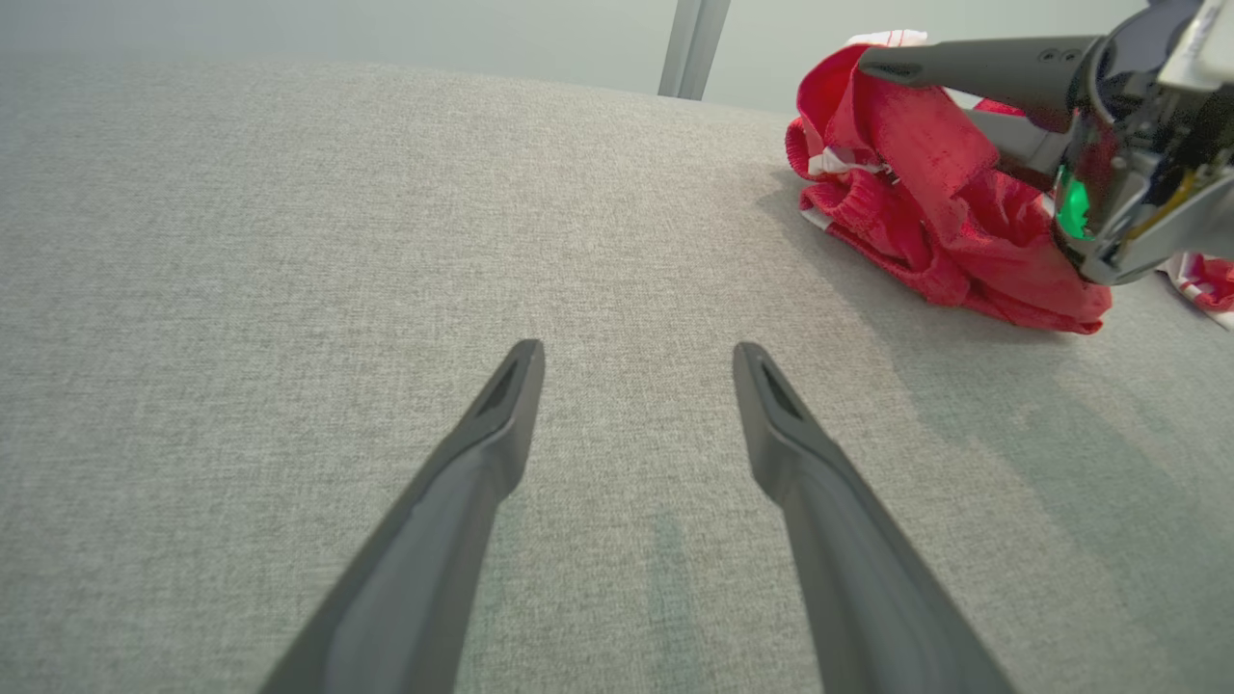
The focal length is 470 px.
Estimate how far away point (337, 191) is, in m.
0.209
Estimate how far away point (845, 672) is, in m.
0.056
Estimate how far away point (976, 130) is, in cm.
18.1
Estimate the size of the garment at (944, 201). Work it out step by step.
Actual span ≈ 17.5 cm
Endpoints: (798, 102), (1105, 310)
Span in the image = √((1105 − 798)² + (310 − 102)²) = 371 px
